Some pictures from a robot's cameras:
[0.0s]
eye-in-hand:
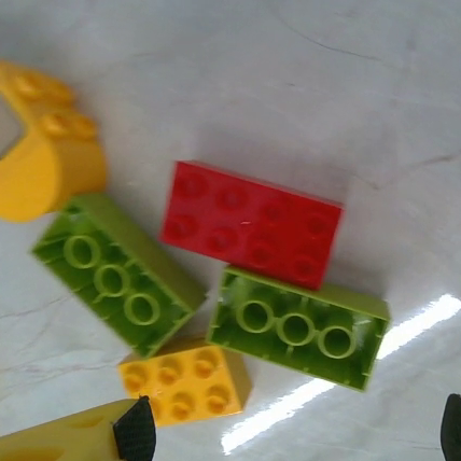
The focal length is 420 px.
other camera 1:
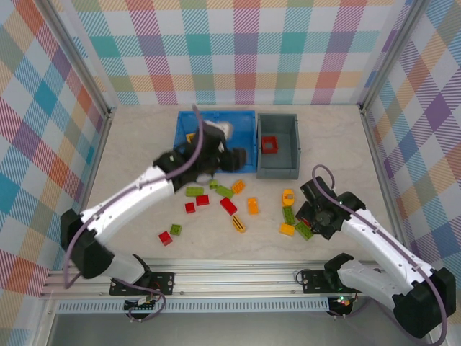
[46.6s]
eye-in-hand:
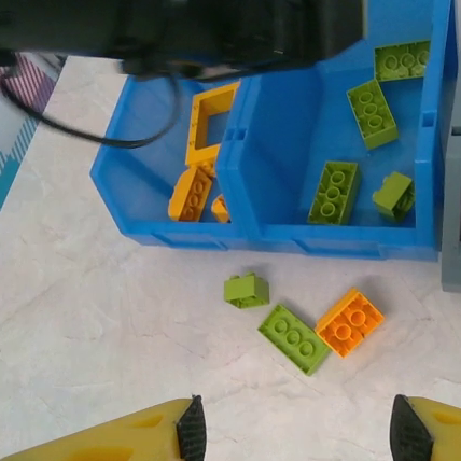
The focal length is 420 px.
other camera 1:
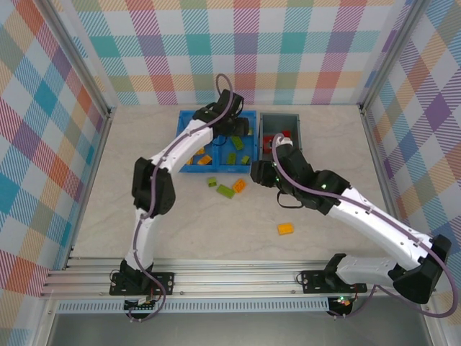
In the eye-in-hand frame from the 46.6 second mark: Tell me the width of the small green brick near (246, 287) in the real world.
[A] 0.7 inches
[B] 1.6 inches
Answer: [B] 1.6 inches
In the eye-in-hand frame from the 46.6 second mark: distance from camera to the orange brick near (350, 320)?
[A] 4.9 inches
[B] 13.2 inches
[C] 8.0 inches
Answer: [B] 13.2 inches
